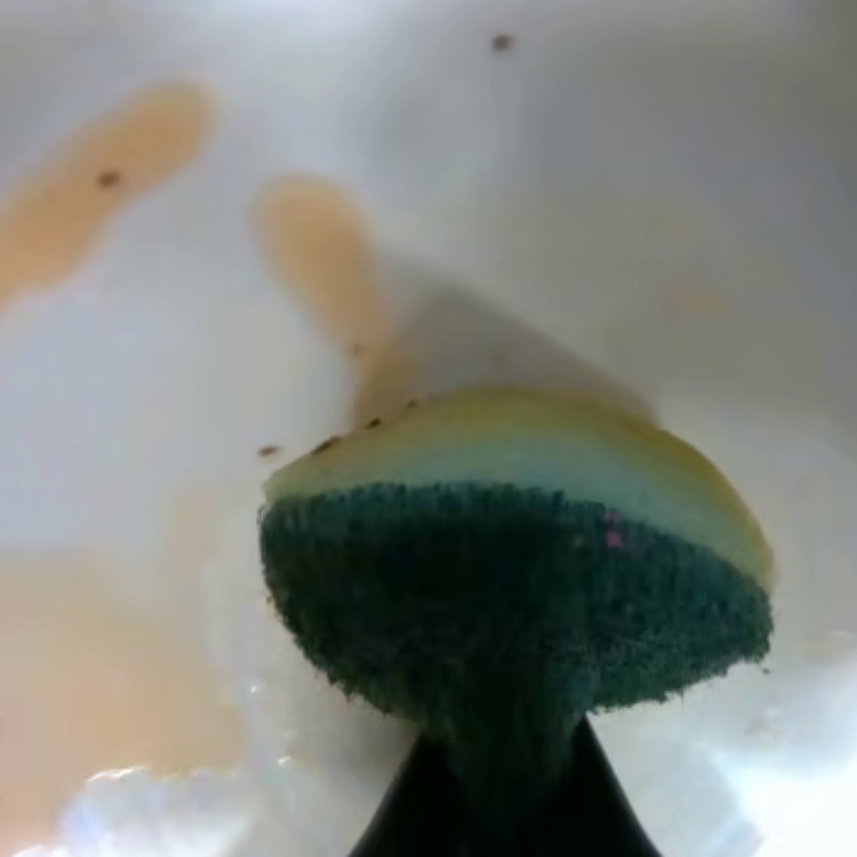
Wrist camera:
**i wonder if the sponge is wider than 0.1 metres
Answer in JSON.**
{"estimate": false}

